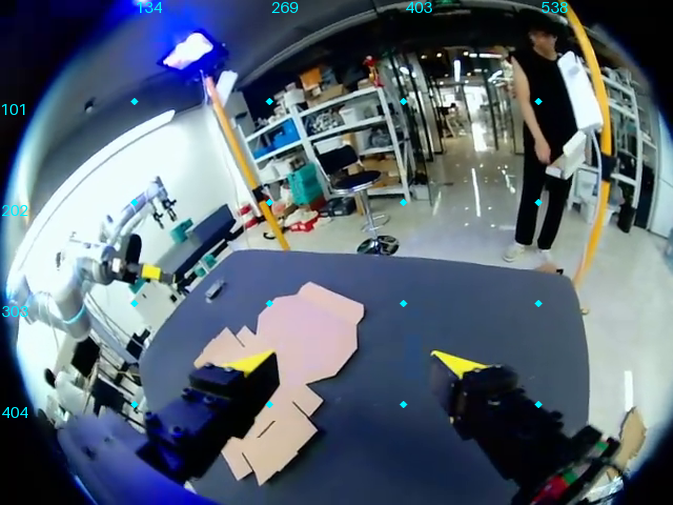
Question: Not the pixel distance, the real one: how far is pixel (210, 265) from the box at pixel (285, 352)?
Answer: Just about 9.0 feet.

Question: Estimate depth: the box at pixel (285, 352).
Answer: It's about 1.3 feet away.

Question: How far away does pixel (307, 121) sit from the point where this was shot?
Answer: Estimated at 7.6 feet.

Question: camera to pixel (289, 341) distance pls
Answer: About 1.3 feet.

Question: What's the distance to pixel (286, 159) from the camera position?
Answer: 8.8 feet from the camera.

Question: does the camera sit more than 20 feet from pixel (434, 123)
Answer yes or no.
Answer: no

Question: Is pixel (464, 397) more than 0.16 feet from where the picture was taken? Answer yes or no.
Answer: yes

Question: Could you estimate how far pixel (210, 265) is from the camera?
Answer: Maybe 8.2 feet.

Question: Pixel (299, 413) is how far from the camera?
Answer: About 0.9 feet.

